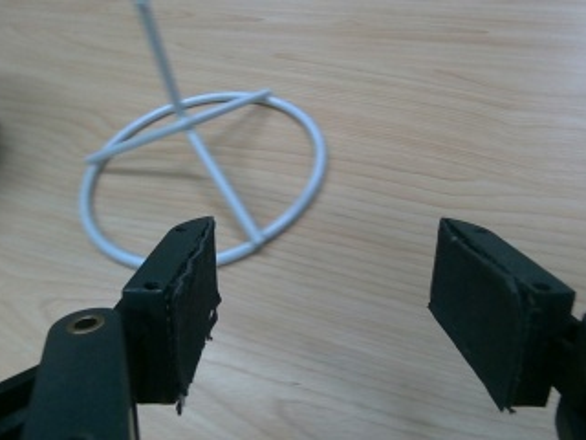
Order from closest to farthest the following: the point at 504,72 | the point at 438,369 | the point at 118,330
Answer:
1. the point at 118,330
2. the point at 438,369
3. the point at 504,72

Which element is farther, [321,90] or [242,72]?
[242,72]

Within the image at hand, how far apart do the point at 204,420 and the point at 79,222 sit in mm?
126

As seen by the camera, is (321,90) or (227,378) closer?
(227,378)

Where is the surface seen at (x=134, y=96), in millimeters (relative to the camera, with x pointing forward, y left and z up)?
(280, 112, 87)

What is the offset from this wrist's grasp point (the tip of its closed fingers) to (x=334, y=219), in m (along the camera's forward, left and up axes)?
(0.076, -0.011, 0.007)

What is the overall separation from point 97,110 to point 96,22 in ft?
0.522

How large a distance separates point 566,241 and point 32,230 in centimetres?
25.5

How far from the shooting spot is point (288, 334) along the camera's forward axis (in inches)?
6.09

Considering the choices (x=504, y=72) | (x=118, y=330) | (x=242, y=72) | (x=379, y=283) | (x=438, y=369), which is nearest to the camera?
(x=118, y=330)

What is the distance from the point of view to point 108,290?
177 millimetres

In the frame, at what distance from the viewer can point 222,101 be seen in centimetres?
26.0

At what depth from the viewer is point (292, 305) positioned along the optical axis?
0.532 feet

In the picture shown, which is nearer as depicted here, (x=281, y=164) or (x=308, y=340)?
(x=308, y=340)

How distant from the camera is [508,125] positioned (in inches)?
8.47

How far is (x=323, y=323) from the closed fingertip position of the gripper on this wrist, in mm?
55

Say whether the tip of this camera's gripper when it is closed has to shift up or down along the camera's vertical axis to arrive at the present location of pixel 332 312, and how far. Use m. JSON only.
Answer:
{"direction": "down", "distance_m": 0.030}

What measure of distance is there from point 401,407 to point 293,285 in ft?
0.202

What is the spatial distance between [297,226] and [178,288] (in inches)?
4.69

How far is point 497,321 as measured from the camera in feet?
0.247

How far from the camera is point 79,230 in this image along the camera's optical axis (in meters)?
0.203

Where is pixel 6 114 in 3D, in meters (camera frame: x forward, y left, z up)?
(0.285, 0.208, 0.076)

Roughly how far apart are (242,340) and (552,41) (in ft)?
0.904

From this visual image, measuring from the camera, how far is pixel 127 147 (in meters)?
0.227

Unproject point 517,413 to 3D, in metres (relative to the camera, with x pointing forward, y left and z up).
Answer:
(0.128, -0.073, -0.062)

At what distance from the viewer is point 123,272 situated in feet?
0.601

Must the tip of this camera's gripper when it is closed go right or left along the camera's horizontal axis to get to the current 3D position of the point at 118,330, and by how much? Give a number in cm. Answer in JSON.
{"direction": "left", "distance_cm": 3.6}
